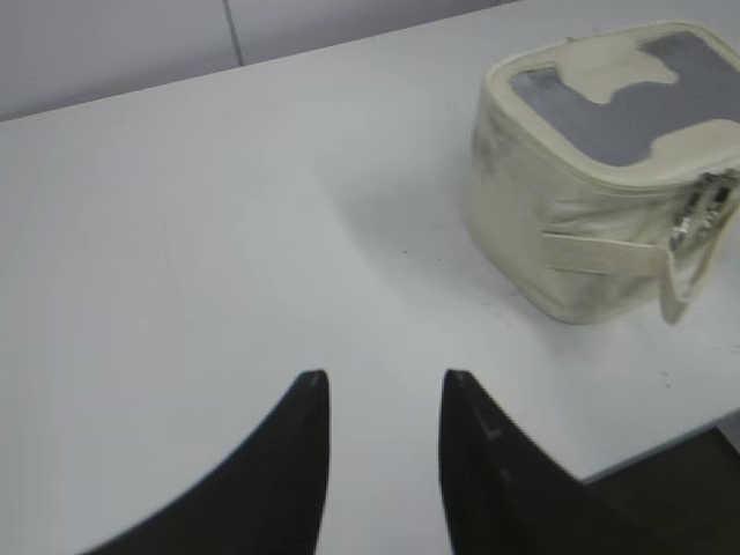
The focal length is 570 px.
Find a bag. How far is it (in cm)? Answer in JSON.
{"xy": [605, 199], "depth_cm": 34.1}
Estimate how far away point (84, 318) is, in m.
0.453
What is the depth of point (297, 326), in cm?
43.8
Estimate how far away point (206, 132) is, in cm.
62.0
